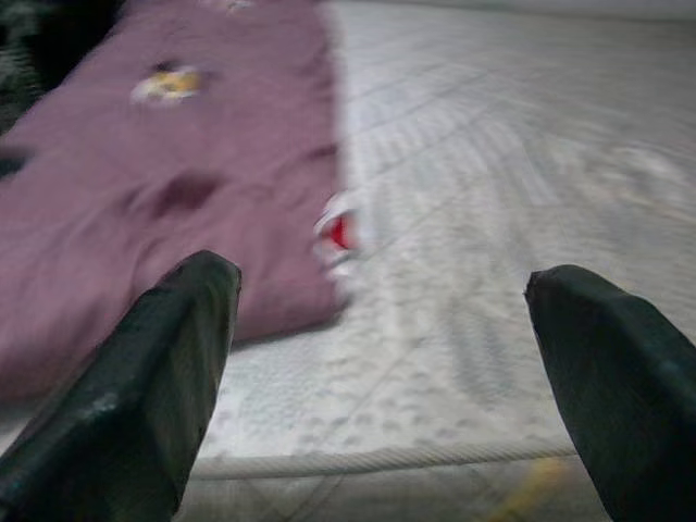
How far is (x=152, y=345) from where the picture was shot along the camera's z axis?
0.06 meters

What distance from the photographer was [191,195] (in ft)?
1.23

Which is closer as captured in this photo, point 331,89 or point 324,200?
point 324,200

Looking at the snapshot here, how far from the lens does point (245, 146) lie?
513 mm

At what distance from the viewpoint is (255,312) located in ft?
1.08

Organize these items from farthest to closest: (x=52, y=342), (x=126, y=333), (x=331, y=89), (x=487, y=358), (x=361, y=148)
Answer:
(x=331, y=89), (x=361, y=148), (x=487, y=358), (x=52, y=342), (x=126, y=333)

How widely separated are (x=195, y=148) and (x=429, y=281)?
305 millimetres

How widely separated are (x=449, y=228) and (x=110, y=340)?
0.43m

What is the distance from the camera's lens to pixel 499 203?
510 mm

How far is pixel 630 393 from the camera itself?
6.6 cm

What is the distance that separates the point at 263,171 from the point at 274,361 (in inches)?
8.81

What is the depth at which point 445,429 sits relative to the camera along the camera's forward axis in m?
0.30

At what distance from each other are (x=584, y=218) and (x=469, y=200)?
129 mm

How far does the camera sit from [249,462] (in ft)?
0.91

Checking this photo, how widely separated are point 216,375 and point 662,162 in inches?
28.14

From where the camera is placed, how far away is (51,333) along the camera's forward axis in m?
0.27

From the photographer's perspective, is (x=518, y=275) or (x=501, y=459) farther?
(x=518, y=275)

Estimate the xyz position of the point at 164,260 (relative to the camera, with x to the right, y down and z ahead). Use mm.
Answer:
(-130, 2, 311)

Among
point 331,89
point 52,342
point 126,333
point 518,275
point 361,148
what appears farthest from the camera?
point 331,89

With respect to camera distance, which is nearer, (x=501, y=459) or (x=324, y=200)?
(x=501, y=459)

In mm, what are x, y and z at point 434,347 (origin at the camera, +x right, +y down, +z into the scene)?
(67, 71, 353)

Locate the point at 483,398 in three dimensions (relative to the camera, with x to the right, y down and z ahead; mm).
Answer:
(96, 102, 320)

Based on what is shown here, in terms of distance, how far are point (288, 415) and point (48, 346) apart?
0.507 feet
